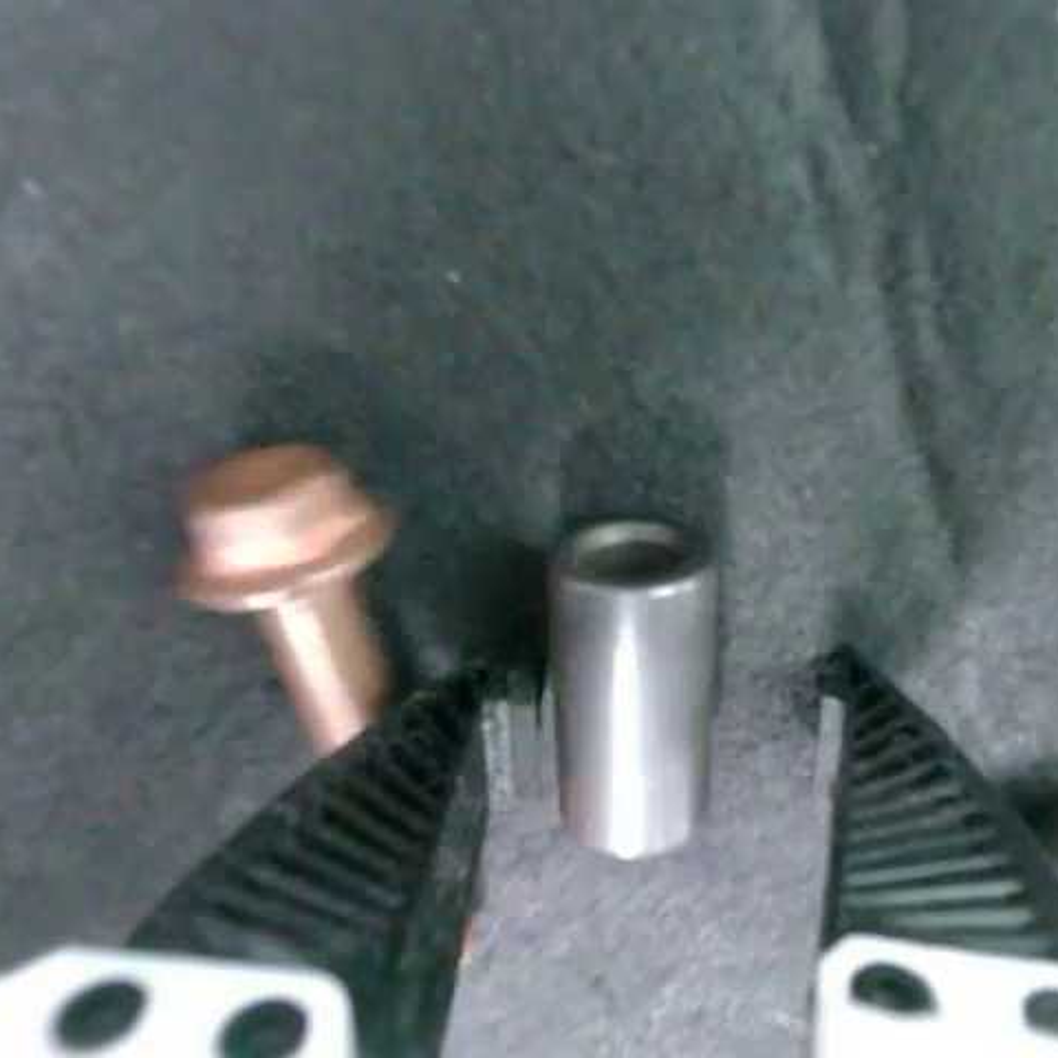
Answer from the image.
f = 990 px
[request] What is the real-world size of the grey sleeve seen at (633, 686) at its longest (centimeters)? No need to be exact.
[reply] 4
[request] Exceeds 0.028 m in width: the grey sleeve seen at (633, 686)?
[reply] no
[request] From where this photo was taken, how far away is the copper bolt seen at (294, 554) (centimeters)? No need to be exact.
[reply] 10
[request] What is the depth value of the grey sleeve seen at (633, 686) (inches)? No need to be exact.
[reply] 4
